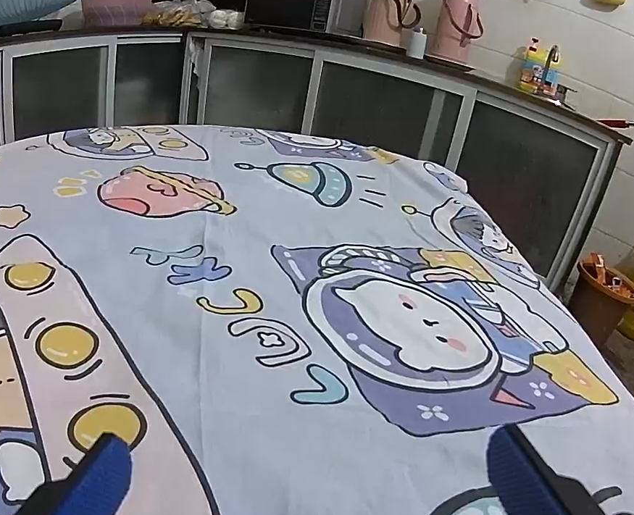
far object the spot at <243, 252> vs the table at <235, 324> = the spot at <243, 252>
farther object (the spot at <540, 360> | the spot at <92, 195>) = the spot at <92, 195>
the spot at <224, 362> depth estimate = 28.7 cm
